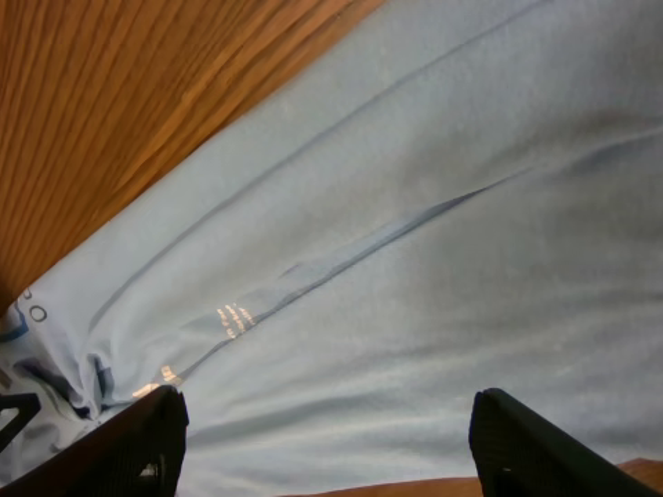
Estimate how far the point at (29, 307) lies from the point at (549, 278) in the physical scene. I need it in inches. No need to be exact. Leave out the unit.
15
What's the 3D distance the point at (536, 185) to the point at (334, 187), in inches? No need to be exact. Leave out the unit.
3
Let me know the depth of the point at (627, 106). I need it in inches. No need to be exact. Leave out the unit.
6
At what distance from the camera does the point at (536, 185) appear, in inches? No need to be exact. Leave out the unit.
7
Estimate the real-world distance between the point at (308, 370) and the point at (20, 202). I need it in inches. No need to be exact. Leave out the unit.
9
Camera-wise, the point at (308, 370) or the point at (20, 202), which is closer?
point at (308, 370)
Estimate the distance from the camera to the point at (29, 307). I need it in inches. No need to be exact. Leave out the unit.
14
